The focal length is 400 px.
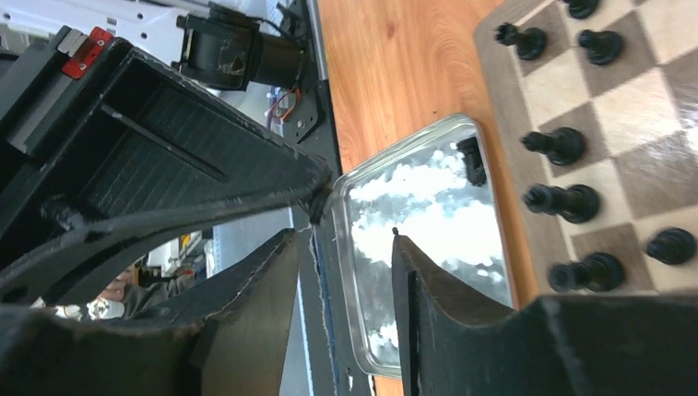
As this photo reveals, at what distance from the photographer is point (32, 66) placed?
0.130 metres

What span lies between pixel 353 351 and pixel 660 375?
39.9 centimetres

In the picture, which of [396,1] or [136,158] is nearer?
[136,158]

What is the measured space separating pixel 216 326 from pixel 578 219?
17.8cm

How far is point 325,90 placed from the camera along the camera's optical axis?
0.468 m

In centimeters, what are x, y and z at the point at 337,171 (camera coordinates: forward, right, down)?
(44.0, -1.3, -3.0)

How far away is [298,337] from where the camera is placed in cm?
50.0

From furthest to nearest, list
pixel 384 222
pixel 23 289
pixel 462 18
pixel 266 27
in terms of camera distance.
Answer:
pixel 266 27 → pixel 384 222 → pixel 462 18 → pixel 23 289

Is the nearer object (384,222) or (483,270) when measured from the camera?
(483,270)

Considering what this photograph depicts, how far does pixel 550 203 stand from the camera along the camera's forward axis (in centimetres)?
16.8

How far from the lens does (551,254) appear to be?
8.05 inches

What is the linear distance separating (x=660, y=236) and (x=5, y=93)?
0.808 ft

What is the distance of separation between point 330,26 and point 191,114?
0.365m

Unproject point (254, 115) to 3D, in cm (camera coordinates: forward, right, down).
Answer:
(66.2, -15.6, -13.7)

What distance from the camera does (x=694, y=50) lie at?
0.509ft

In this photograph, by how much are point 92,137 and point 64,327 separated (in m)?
0.123

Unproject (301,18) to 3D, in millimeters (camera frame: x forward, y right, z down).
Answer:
(514, -63, -235)

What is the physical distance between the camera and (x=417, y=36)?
0.337 m

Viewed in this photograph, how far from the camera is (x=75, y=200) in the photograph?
0.141 metres

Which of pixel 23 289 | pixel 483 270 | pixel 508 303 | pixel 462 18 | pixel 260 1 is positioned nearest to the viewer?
pixel 23 289

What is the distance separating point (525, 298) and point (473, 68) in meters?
0.162

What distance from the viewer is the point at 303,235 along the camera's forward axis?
49.1cm

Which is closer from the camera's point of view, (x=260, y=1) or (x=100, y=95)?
(x=100, y=95)
